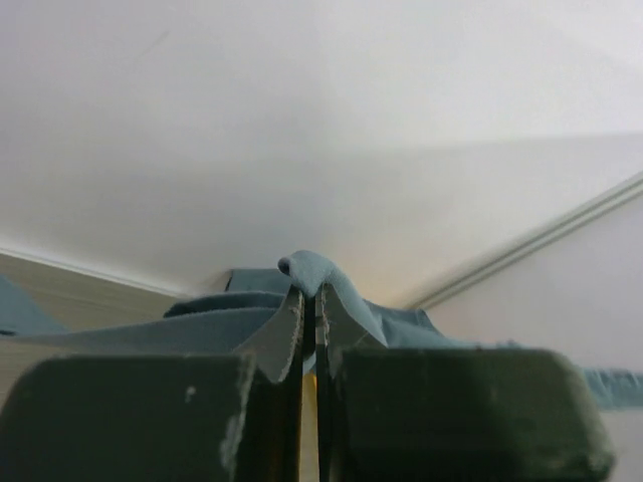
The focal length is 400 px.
From the viewpoint of this photo, the point at (18, 277) is 52.5 cm away.
Checking the point at (600, 221) against the point at (331, 169), the one with less depth is the point at (331, 169).
The point at (331, 169) and the point at (454, 303) are 56.8 cm apart.
The direct distance between the point at (478, 181) and the point at (18, 277) works out to 70.4 cm.
The 3D distance between the point at (517, 170) and the point at (600, 221) comes to 29.5 cm.
Weighing the point at (615, 24) against the point at (517, 170) for camera distance, the nearer is the point at (615, 24).
Of the point at (454, 303) and the point at (478, 181), the more distant from the viewpoint is the point at (454, 303).
